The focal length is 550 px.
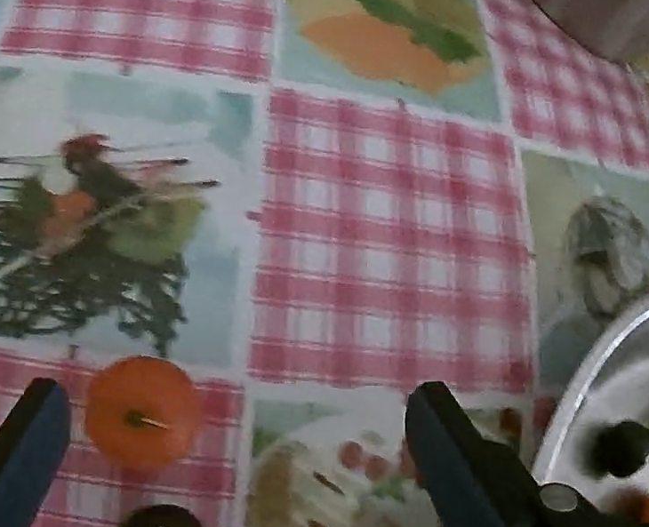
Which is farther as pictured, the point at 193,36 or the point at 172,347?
the point at 193,36

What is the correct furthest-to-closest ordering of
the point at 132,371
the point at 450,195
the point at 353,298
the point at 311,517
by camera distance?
the point at 450,195 > the point at 353,298 > the point at 311,517 > the point at 132,371

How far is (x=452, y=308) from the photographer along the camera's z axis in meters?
0.225

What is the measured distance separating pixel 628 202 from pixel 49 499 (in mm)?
316

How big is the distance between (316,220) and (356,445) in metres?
0.089

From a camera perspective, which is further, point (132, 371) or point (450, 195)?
point (450, 195)

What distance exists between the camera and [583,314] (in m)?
0.245

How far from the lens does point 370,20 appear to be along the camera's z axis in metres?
0.260

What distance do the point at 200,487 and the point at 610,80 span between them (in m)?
0.332

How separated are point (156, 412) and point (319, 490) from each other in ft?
0.235

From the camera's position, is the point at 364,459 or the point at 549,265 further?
the point at 549,265

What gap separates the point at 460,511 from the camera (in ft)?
0.286

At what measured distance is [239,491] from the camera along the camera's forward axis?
181mm

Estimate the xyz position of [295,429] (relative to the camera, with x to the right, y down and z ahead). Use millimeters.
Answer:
(-9, 60, 192)

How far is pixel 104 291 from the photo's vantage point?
0.613 feet

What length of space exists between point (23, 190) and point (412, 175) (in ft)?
0.539

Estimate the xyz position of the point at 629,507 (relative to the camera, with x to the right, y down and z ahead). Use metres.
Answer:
(0.158, 0.122, 0.224)

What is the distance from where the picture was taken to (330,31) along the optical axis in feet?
0.820

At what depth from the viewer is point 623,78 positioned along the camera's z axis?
317 millimetres

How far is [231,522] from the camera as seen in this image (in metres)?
0.176

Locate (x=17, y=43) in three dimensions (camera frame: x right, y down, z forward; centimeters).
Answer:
(-13.6, -10.0, 20.4)

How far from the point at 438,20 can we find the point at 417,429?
23.8 centimetres

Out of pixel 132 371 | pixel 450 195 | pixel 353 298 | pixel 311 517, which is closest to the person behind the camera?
pixel 132 371
